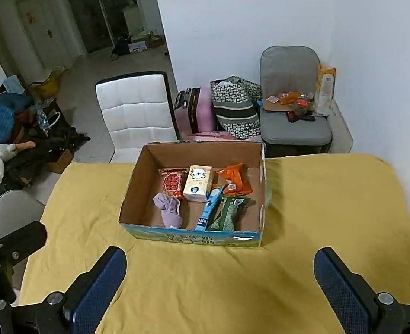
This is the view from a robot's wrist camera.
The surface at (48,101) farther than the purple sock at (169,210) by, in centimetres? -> 157.0 centimeters
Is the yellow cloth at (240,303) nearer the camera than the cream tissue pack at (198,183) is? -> yes
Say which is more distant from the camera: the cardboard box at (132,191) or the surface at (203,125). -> the surface at (203,125)
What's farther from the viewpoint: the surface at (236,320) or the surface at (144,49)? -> the surface at (144,49)
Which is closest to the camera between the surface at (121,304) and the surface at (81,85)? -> the surface at (121,304)
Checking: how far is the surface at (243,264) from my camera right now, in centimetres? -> 51.6 centimeters
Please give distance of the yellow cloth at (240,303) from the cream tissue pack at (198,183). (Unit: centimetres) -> 33.4 centimeters
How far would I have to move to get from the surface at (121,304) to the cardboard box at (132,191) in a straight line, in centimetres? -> 30.2 centimeters
